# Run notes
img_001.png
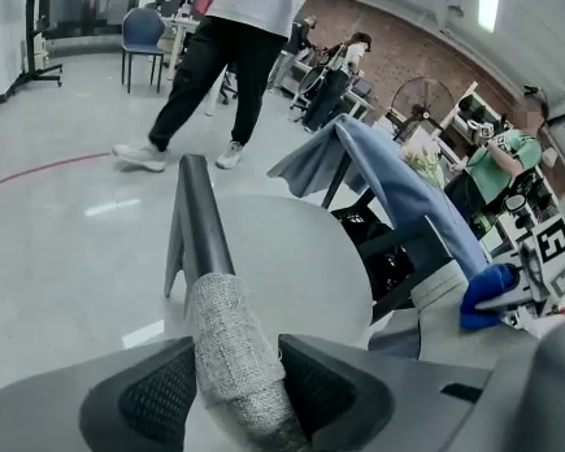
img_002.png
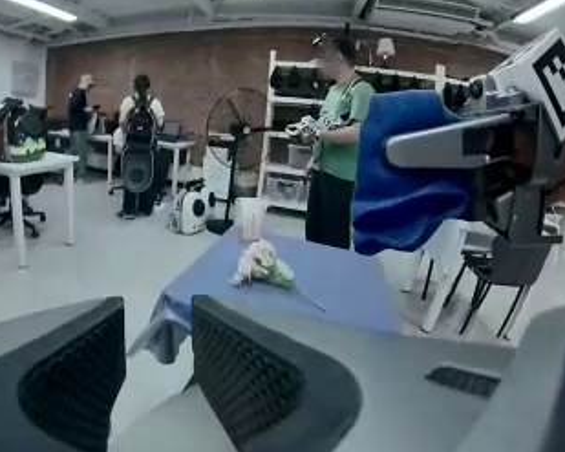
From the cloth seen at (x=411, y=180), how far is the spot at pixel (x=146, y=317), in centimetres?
160.5
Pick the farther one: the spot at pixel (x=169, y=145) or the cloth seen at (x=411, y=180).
spot at pixel (x=169, y=145)
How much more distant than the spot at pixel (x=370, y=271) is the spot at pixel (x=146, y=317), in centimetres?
39.0
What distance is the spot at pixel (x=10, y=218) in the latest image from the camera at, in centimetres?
168.2
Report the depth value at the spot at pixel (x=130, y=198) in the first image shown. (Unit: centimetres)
73.2
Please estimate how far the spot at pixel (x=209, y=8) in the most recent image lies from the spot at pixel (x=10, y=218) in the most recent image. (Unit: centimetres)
366.4
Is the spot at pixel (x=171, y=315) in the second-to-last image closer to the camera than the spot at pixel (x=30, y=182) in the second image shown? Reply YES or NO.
YES
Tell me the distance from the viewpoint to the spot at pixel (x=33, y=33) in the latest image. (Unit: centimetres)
268.8
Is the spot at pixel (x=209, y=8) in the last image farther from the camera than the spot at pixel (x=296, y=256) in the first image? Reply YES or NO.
YES
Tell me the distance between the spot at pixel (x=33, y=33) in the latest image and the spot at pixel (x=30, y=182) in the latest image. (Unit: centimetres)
390.1
